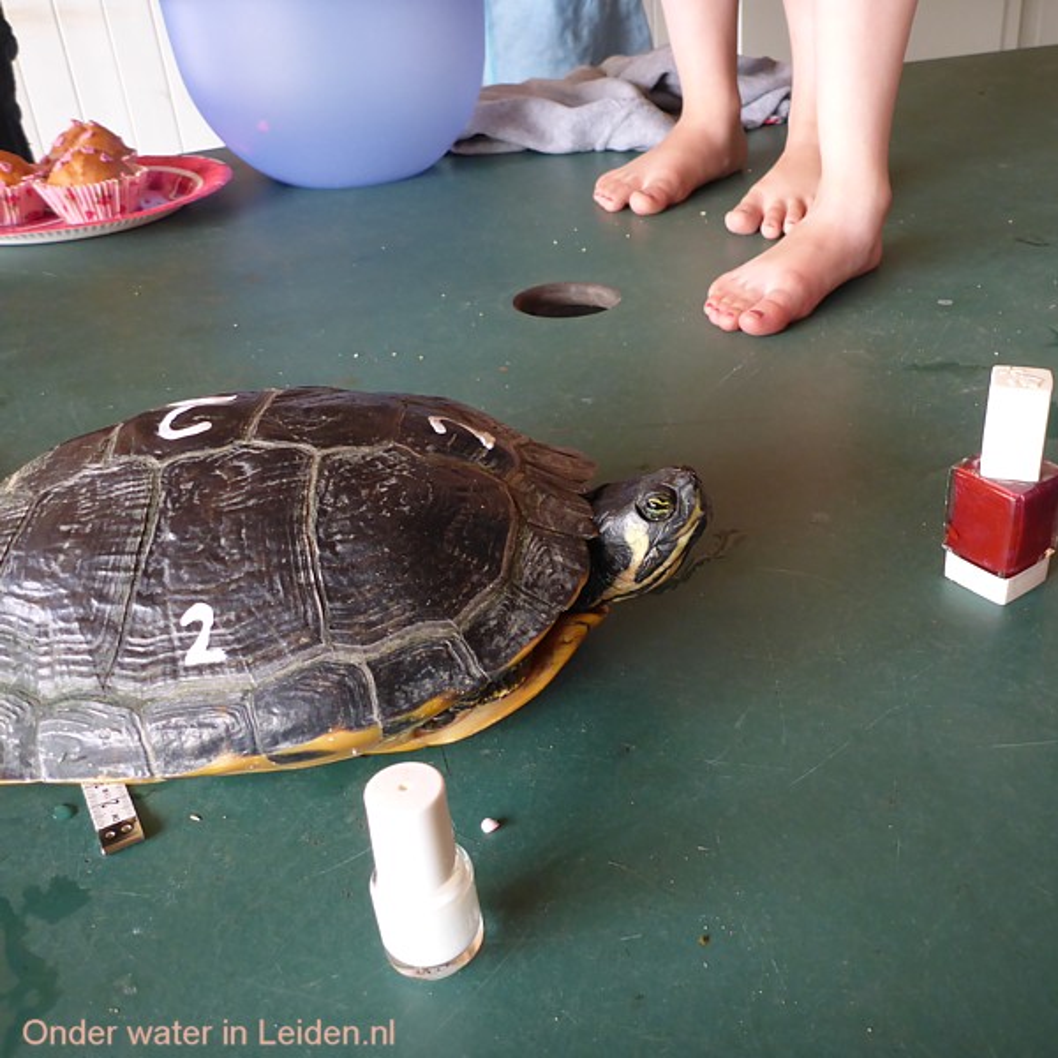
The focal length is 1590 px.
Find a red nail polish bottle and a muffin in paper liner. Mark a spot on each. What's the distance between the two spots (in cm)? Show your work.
Red nail polish bottle: at (1005, 492), depth ~ 52.8 cm
Muffin in paper liner: at (92, 186), depth ~ 85.3 cm
Gap in the image plane ~ 46.2 cm
Depth gap = 85.3 - 52.8 = 32.5 cm
Total distance = sqrt(gap in the image plane**2 + depth gap**2) = sqrt(46.2**2 + 32.5**2) = 56.5 cm
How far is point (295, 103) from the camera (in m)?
0.886
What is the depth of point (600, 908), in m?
0.456
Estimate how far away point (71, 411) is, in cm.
67.4
